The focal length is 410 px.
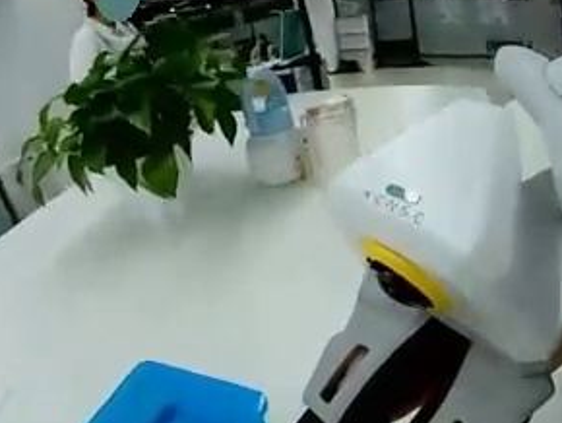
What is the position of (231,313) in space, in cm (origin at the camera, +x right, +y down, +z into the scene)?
(-5.3, 10.7, 42.1)

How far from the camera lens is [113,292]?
0.506m

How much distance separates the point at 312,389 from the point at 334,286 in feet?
0.902

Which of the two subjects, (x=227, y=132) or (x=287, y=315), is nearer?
(x=287, y=315)

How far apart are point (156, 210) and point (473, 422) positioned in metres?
0.682

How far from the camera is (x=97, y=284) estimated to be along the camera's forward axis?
1.753ft

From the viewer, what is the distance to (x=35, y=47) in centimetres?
209.2

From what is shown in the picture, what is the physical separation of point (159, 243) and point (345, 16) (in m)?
4.884

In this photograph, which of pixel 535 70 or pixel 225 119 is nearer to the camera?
pixel 535 70

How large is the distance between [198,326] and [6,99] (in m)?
2.424

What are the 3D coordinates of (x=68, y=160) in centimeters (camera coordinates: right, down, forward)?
(-31.9, -8.9, 55.7)

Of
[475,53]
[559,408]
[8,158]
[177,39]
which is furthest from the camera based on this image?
[475,53]

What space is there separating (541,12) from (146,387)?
5.700 m

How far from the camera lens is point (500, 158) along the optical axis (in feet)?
0.292

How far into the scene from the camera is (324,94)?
4.594 feet

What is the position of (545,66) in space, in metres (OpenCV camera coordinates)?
(0.066, -0.040, 0.084)

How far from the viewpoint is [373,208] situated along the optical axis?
9.4 cm

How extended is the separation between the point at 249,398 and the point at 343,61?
5.201 m

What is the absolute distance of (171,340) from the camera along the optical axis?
398mm

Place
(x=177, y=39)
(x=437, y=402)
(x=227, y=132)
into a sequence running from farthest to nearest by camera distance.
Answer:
(x=227, y=132) → (x=177, y=39) → (x=437, y=402)

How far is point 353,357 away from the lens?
15.3 centimetres

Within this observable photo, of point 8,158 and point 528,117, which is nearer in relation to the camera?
point 528,117

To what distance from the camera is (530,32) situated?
413.8cm
